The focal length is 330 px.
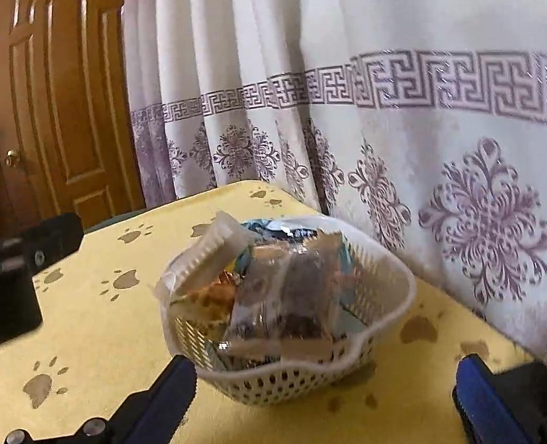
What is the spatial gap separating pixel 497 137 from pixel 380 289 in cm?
14.9

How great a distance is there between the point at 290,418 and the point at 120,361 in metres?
0.169

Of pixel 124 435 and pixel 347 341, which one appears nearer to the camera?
pixel 124 435

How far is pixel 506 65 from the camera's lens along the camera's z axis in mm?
162

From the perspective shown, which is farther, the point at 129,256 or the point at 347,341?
the point at 129,256

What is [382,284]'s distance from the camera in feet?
0.760

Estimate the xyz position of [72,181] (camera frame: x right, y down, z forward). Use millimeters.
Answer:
(-854, -198, 1180)

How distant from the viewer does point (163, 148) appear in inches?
36.87

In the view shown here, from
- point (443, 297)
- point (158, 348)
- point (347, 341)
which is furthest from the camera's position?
point (158, 348)

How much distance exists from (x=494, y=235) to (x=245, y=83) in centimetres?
55.3

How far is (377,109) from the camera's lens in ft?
0.827

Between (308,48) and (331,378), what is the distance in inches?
15.67

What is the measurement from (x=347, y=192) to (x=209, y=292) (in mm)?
270

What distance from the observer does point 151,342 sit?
0.278 metres

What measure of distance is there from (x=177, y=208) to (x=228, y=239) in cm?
40.5

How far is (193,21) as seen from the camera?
1.967 feet

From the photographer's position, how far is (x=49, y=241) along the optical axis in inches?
4.19

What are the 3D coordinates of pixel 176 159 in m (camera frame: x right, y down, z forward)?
(-0.255, -0.166, 0.812)

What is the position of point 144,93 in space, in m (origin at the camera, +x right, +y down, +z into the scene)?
(-0.404, -0.403, 0.896)

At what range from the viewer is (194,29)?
23.88 inches

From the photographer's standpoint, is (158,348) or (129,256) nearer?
(158,348)

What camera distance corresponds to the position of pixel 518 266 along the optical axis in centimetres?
19.8

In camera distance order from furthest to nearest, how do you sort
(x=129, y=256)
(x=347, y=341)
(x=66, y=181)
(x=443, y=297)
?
(x=66, y=181), (x=129, y=256), (x=443, y=297), (x=347, y=341)
